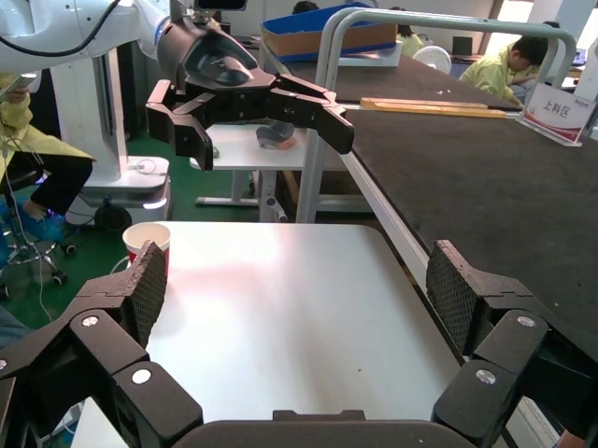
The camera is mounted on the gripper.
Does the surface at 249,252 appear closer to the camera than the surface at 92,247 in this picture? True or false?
true
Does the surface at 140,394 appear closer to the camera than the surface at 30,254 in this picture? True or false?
true
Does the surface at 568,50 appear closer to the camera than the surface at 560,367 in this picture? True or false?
false
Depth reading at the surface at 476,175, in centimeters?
80 cm
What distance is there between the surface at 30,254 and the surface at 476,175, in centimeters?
198 cm
